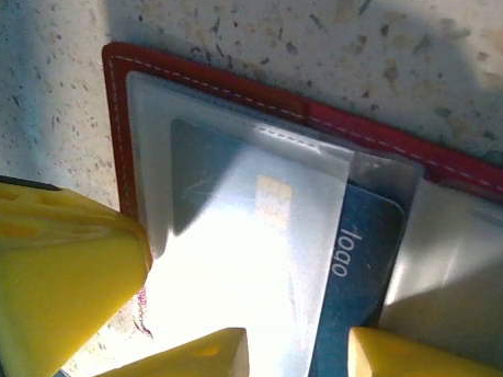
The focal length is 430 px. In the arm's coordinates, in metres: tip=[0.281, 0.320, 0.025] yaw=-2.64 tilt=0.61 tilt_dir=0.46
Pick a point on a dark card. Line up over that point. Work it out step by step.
Dark card: pixel (362, 252)
Going straight down, the gripper lands at: (316, 329)
Error right in the picture ≈ 0.010 m
Error up in the picture ≈ 0.025 m
Picture right, in the arm's axes = (cos(yaw), sin(yaw)) = (cos(-2.64), sin(-2.64)) = (-0.877, -0.481)
Picture up, in the arm's axes = (-sin(yaw), cos(yaw)) = (0.481, -0.877)
Move = error right × picture right + error up × picture up = 0.010 × (-0.877, -0.481) + 0.025 × (0.481, -0.877) = (0.003, -0.027) m
Goal = tip + move = (0.281, 0.320) + (0.003, -0.027) = (0.284, 0.293) m
Distance to move = √(0.003² + (-0.027)²) = 0.027 m
Lined up before the move (within 0.02 m)? 0.027 ≥ 0.02, so no
